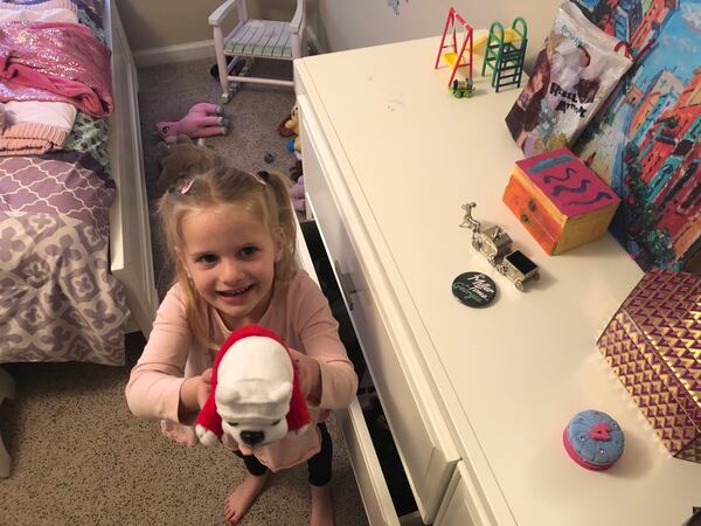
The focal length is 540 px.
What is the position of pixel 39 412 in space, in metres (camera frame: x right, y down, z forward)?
(-0.79, 0.38, 1.39)

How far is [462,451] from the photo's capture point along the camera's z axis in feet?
1.92

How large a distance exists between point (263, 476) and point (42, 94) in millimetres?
1086

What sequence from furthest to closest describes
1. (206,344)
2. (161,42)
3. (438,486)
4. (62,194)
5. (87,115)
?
(161,42)
(87,115)
(62,194)
(206,344)
(438,486)

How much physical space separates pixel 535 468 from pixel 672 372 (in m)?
0.17

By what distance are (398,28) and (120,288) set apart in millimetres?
1082

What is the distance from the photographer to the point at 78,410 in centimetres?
139

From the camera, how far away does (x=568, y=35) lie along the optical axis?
0.80 meters

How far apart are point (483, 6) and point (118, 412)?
1289 millimetres

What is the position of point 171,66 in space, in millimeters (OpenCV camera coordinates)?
(-834, -916, 2533)

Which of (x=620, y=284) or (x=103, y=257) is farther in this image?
(x=103, y=257)

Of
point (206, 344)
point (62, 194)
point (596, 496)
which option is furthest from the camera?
point (62, 194)

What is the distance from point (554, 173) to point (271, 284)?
1.47 feet

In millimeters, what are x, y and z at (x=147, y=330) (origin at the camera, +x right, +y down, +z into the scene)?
(-522, 173, 1402)

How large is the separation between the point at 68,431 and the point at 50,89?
0.86 meters

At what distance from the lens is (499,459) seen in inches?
21.8

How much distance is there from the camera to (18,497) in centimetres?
125

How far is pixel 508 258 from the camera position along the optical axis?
0.71 metres

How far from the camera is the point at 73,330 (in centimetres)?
126

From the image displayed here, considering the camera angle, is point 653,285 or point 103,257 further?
point 103,257

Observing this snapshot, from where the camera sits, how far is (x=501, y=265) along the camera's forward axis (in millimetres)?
717

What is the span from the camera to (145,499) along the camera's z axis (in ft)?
4.08

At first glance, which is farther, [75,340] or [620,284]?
[75,340]
